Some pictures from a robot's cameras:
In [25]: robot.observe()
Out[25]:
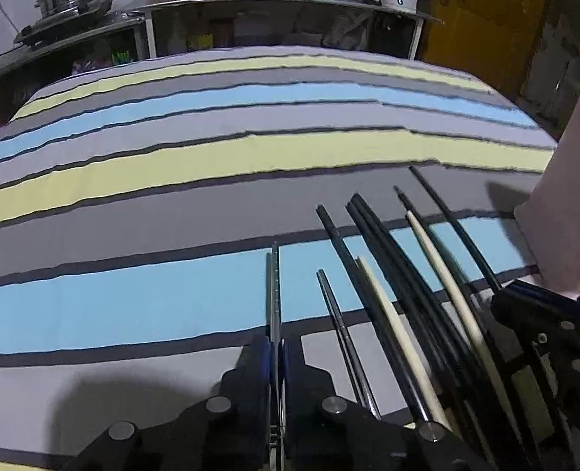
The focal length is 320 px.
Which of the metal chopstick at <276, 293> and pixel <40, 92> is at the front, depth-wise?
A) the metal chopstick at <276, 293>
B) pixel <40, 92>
A
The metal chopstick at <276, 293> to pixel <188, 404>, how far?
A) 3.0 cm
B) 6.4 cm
B
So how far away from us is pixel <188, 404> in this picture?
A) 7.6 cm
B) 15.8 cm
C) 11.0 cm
C
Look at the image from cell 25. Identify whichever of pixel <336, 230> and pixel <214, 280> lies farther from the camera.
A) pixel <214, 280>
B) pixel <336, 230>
B
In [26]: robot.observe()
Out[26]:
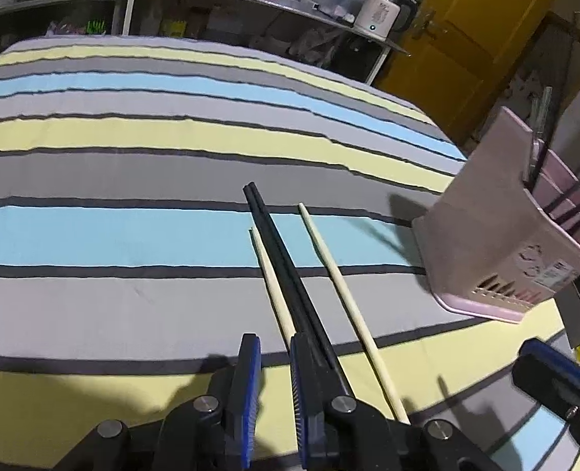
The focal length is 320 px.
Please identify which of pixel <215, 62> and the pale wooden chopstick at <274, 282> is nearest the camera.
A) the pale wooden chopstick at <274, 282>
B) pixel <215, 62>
A
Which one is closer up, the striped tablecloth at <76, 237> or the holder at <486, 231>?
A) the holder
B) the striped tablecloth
B
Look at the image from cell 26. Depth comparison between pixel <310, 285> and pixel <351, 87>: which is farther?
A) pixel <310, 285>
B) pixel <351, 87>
B
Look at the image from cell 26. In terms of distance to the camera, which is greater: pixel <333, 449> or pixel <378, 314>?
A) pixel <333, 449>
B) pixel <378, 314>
B
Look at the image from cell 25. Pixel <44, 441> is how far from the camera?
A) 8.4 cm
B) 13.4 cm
A
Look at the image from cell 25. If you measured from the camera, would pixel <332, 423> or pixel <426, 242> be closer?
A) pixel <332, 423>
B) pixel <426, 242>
A
